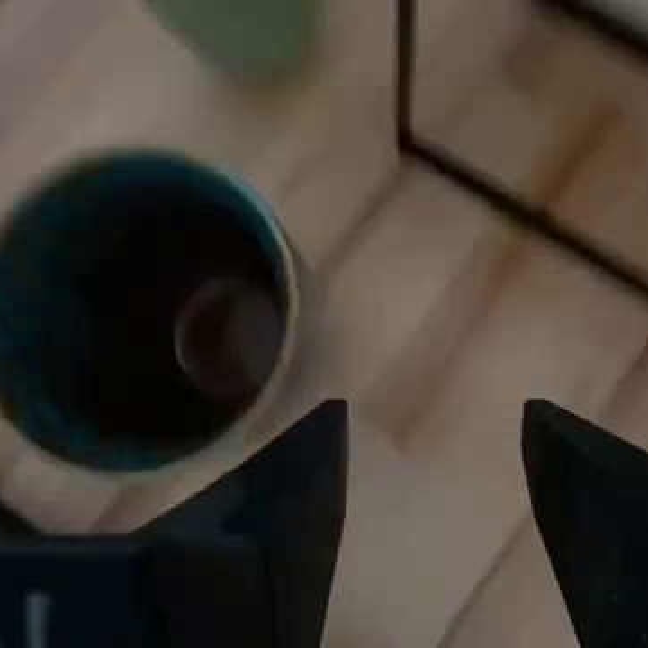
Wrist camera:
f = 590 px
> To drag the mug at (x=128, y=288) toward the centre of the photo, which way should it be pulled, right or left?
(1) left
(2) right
(2)
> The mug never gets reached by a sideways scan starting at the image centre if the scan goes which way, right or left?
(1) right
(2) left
(1)
